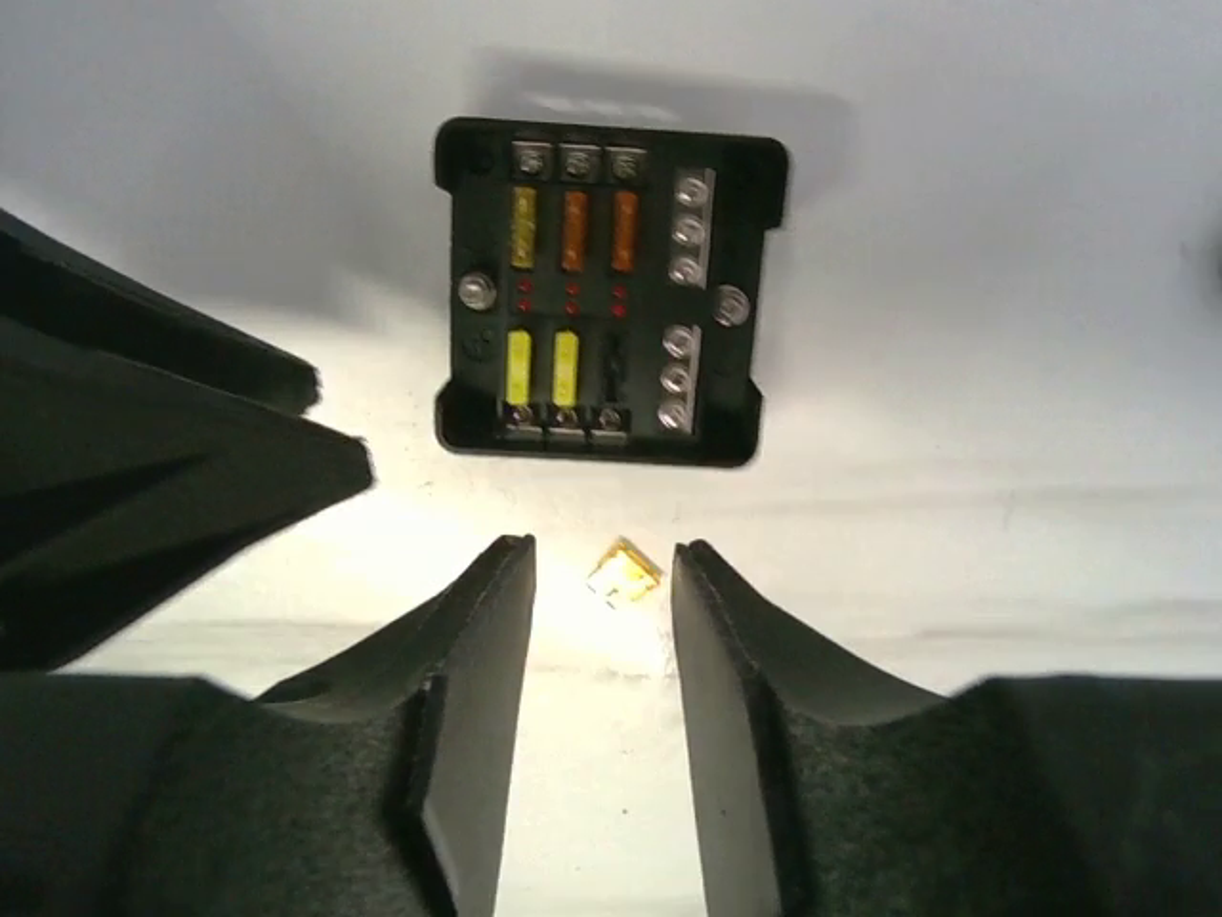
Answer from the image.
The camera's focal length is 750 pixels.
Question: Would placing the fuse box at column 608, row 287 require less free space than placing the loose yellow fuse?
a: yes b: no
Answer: b

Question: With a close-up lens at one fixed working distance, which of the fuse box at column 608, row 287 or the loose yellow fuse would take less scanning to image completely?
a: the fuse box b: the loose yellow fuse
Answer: b

